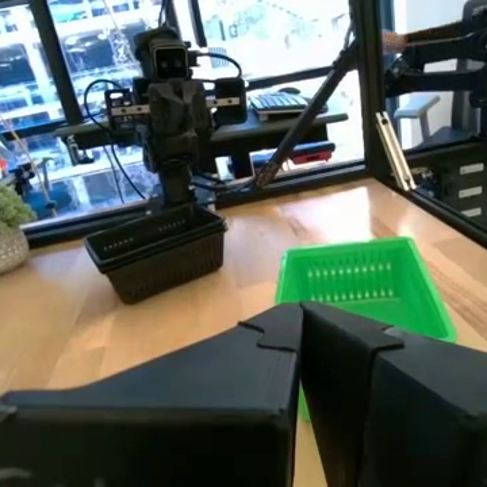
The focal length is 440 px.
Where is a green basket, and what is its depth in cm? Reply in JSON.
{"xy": [365, 277], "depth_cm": 40.9}
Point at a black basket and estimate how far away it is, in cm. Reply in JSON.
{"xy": [154, 252], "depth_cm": 50.9}
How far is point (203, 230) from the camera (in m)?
0.535
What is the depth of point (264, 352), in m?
0.064
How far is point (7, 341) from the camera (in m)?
0.499
